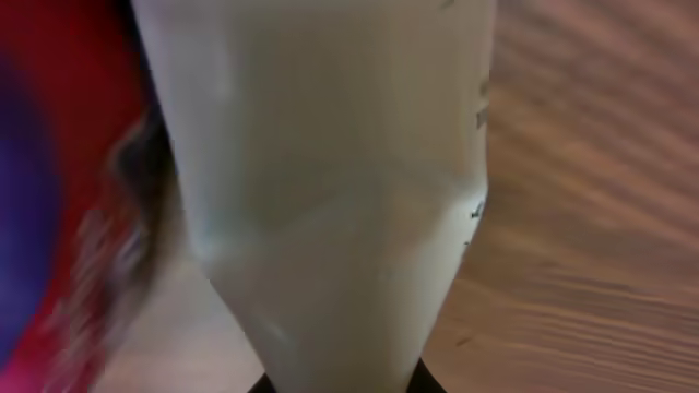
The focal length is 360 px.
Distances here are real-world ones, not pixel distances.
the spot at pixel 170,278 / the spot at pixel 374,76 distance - 9 cm
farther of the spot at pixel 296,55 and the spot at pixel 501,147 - the spot at pixel 501,147
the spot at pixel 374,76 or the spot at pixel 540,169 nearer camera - the spot at pixel 374,76
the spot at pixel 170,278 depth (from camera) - 12 cm
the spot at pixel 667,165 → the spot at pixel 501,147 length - 5 cm
